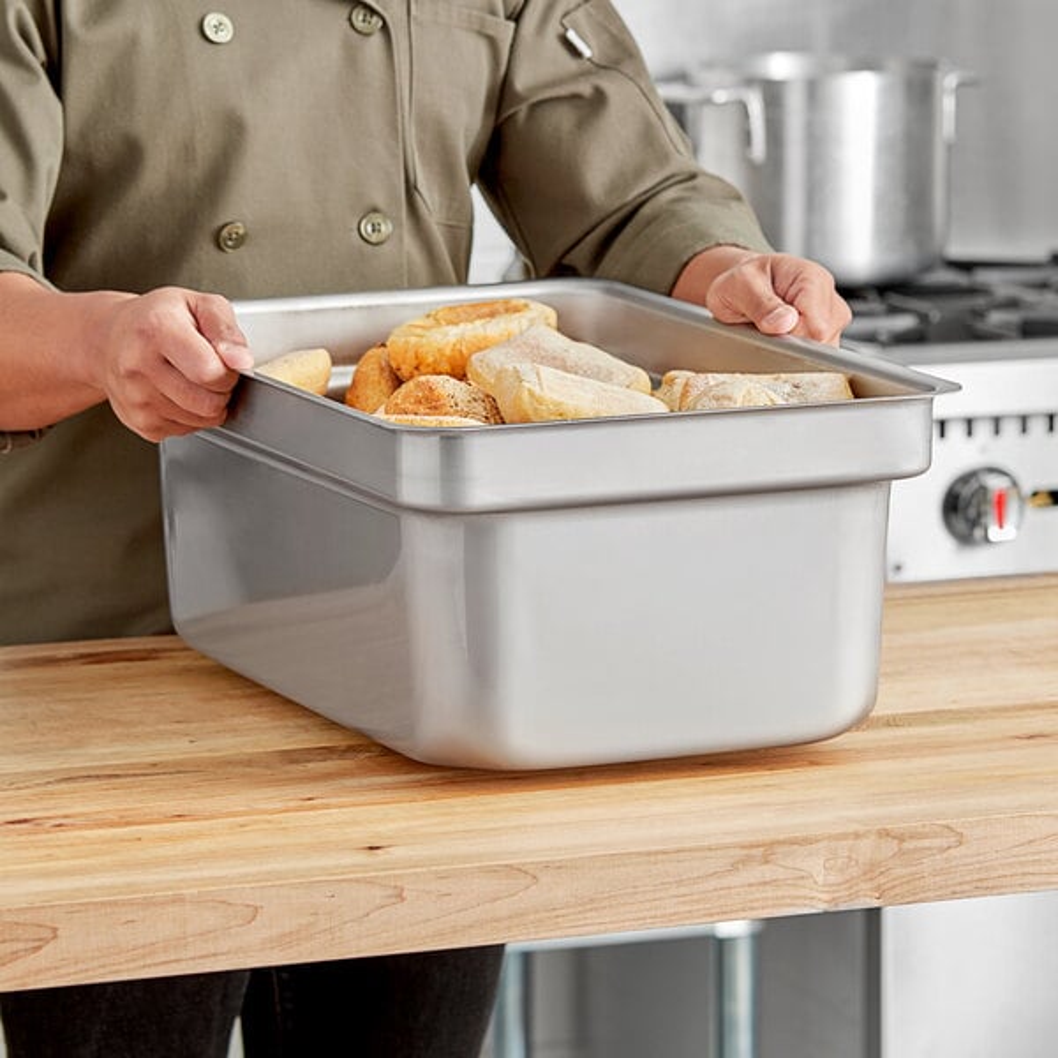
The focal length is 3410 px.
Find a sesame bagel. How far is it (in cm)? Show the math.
Pixel: (461, 334)
Opposite edges: (390, 357), (549, 305)
Size in the image = √((549 − 390)² + (357 − 305)²) = 167 px
Physical size ≈ 11.0 cm
Distance from the camera = focal length × physical size ÷ size in the image = 3410 × 11.0 ÷ 167 = 224.6 cm
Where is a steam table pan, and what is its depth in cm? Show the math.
Pixel: (549, 547)
Opposite edges: (168, 540), (880, 547)
Size in the image = √((880 − 168)² + (547 − 540)²) = 712 px
Physical size ≈ 42.9 cm
Distance from the camera = focal length × physical size ÷ size in the image = 3410 × 42.9 ÷ 712 = 205.5 cm
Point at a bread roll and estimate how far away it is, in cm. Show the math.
Pixel: (750, 388)
Opposite edges: (656, 394), (850, 388)
Size in the image = √((850 − 656)² + (394 − 388)²) = 194 px
Physical size ≈ 12.1 cm
Distance from the camera = focal length × physical size ÷ size in the image = 3410 × 12.1 ÷ 194 = 212.7 cm
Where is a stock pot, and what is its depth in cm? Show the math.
Pixel: (831, 154)
Opposite edges: (665, 83), (947, 210)
Size in the image = √((947 − 665)² + (210 − 83)²) = 309 px
Physical size ≈ 32.0 cm
Distance from the camera = focal length × physical size ÷ size in the image = 3410 × 32.0 ÷ 309 = 353.1 cm
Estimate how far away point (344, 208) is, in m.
2.516
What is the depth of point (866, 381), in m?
2.132
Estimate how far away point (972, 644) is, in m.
2.362
